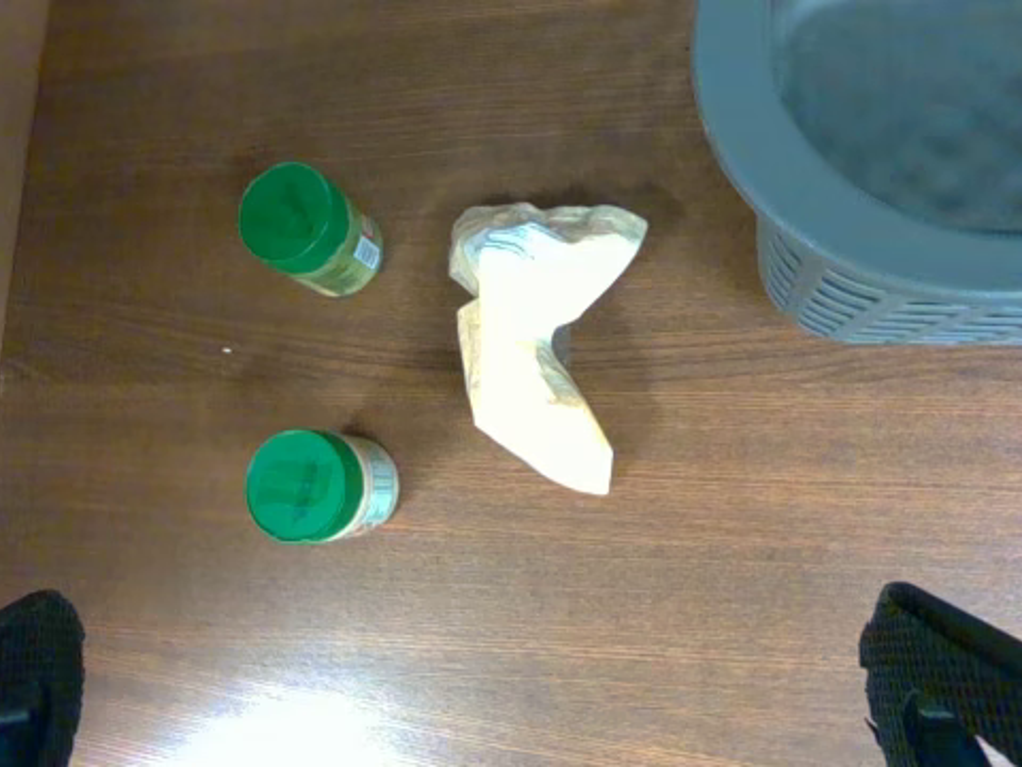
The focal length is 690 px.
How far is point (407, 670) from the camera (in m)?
0.453
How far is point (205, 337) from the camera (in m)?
0.526
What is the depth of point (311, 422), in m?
0.495
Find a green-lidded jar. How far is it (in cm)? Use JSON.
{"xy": [309, 233], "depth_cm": 42.5}
